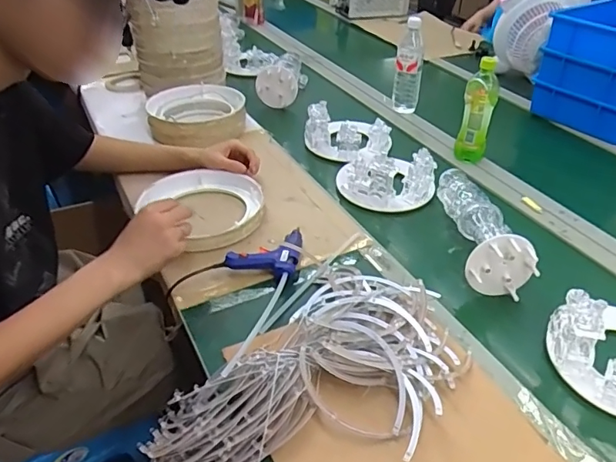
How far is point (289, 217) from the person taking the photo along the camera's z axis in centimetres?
90.6

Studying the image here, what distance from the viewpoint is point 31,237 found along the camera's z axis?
0.867 metres

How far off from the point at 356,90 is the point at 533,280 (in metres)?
0.809

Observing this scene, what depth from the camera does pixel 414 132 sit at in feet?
4.066

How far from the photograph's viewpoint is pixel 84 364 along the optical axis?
76.0 cm

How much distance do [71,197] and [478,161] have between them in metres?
1.408

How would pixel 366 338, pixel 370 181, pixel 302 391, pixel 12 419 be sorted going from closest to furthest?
pixel 302 391, pixel 366 338, pixel 12 419, pixel 370 181

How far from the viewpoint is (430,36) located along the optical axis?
1.749m

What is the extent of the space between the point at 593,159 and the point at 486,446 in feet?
3.257

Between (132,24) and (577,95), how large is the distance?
3.462ft

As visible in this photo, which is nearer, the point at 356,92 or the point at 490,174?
the point at 490,174

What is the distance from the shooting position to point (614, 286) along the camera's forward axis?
73.5 cm

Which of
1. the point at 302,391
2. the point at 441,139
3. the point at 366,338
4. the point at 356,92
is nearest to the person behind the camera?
the point at 302,391

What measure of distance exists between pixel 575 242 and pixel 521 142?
1.819 ft

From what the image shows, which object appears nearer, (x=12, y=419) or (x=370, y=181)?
(x=12, y=419)

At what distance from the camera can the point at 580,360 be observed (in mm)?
617

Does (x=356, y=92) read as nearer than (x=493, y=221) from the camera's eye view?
No

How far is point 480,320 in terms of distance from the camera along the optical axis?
30.06 inches

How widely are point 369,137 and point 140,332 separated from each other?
1.975 ft

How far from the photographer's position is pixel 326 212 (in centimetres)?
91.5

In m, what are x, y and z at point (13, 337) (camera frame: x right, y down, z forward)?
(-0.305, 0.111, 0.554)

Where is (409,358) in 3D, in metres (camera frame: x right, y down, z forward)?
(0.122, 0.153, 0.602)

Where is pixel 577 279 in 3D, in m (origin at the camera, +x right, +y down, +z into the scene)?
(0.403, 0.072, 0.732)
